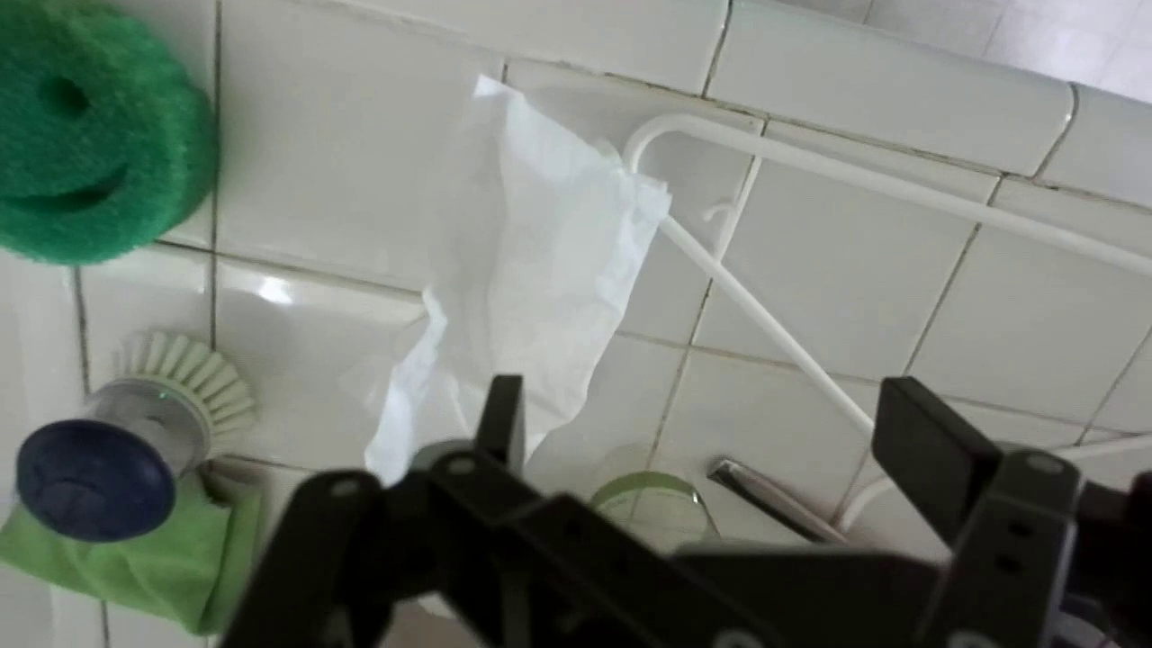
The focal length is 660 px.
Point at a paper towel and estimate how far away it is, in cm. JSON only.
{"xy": [559, 261], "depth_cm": 29.9}
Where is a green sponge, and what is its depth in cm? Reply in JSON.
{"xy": [100, 136], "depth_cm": 23.5}
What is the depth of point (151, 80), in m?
0.234
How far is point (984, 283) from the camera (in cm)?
31.2
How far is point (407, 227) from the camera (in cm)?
29.2
